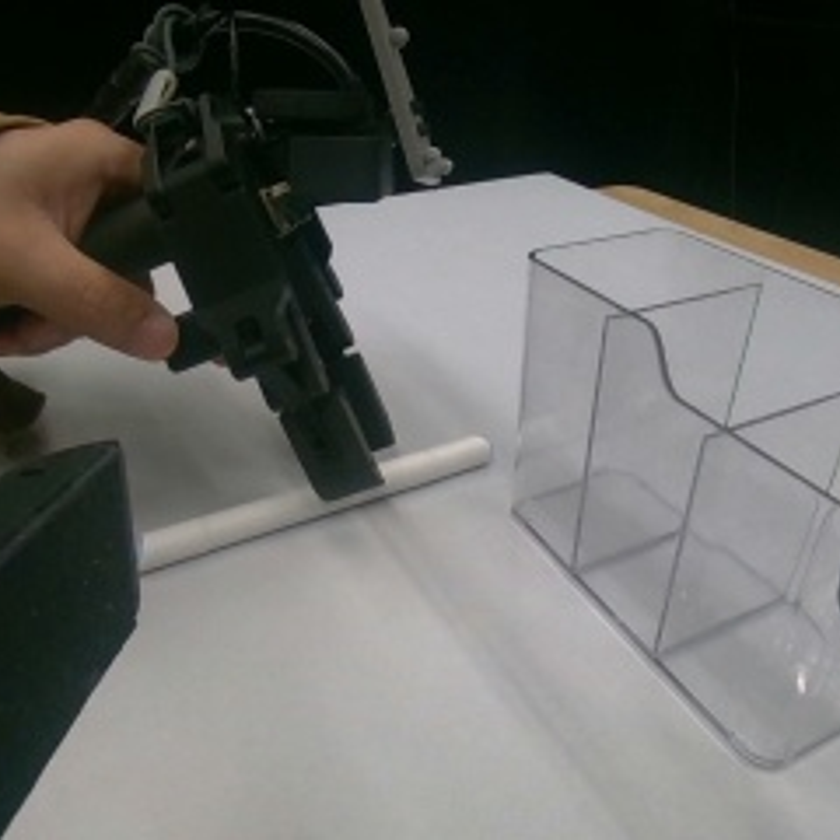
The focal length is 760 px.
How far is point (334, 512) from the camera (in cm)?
28.6
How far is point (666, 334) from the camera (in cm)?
22.9
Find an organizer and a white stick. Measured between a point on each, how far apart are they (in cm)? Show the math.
Organizer: at (719, 386), depth ≈ 24.3 cm
White stick: at (180, 540), depth ≈ 25.9 cm
Gap in the image plane ≈ 18.5 cm
Depth gap = 25.9 - 24.3 = 1.6 cm
Straight-line distance = sqrt(gap in the image plane^2 + depth gap^2) = sqrt(18.5^2 + 1.6^2) = 18.6 cm
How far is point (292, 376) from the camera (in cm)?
23.9
